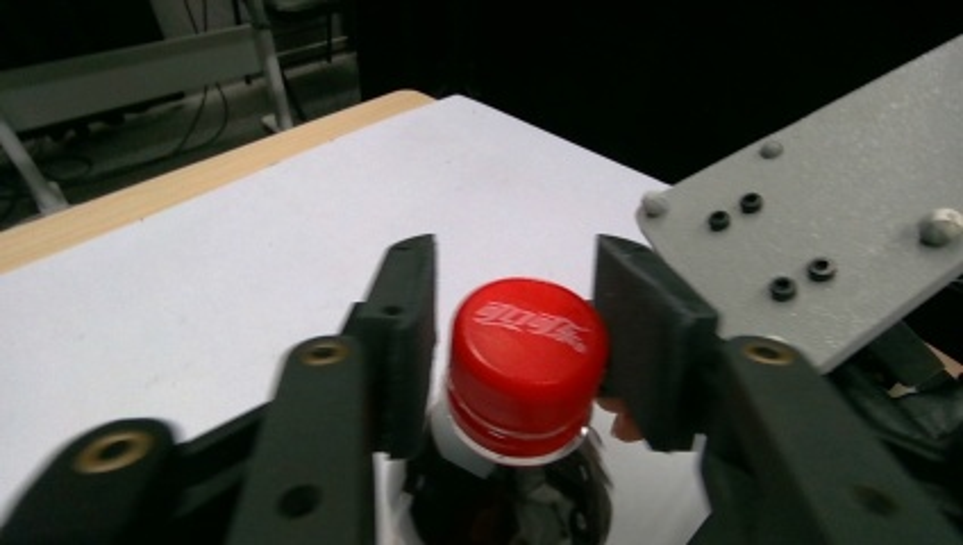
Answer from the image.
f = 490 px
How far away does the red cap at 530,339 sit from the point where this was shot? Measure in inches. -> 3.6 in.
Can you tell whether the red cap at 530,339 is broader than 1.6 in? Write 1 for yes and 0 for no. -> 0
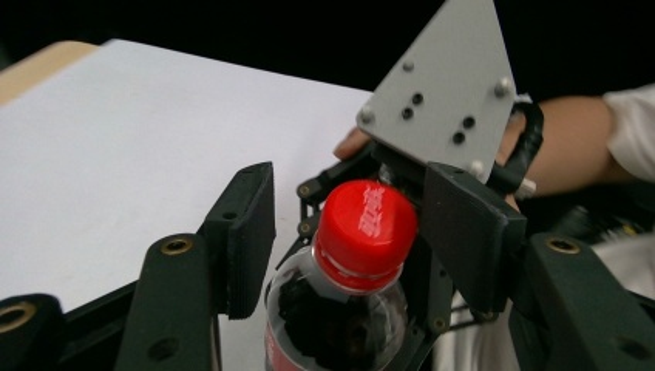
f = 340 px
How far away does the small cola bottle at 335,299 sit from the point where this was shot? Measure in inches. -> 4.7 in.
